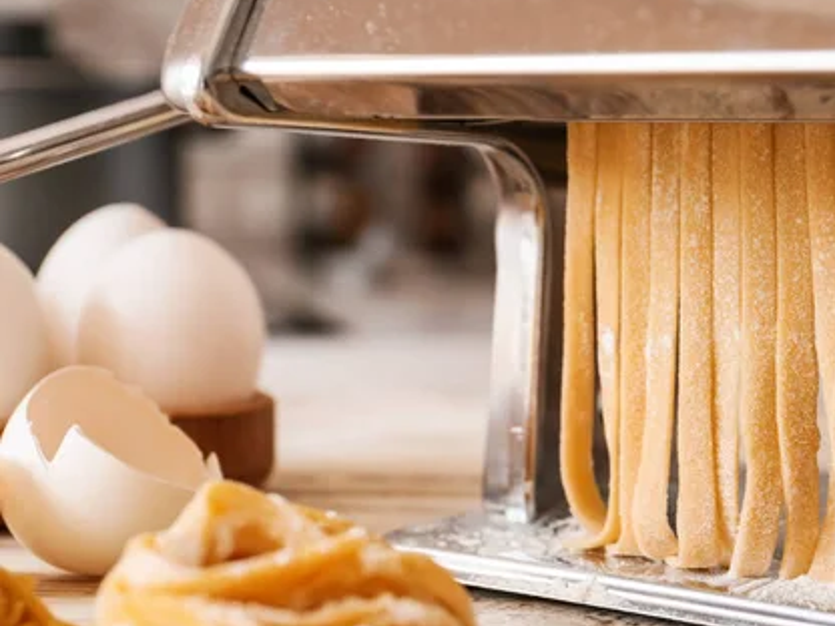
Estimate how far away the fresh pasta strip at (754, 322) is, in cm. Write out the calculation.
Edges: (765, 123), (754, 578)
Real size: about 8.5 cm
Size in the image = sqrt((765 - 754)^2 + (578 - 123)^2) = 455 px
Focal length: about 3470 px
Distance = focal length * real size / size in the image = 3470 * 8.5 / 455 = 64.8 cm
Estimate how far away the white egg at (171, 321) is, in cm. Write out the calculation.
Edges: (78, 324), (265, 324)
Real size: about 4.0 cm
Size in the image = 265 - 78 = 187 px
Distance = focal length * real size / size in the image = 3470 * 4.0 / 187 = 74.2 cm
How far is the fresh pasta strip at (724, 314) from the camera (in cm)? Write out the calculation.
Edges: (727, 123), (727, 558)
Real size: about 8.2 cm
Size in the image = 558 - 123 = 435 px
Distance = focal length * real size / size in the image = 3470 * 8.2 / 435 = 65.4 cm
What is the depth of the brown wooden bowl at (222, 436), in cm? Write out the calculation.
Edges: (169, 415), (275, 415)
Real size: about 2.3 cm
Size in the image = 275 - 169 = 106 px
Distance = focal length * real size / size in the image = 3470 * 2.3 / 106 = 75.3 cm
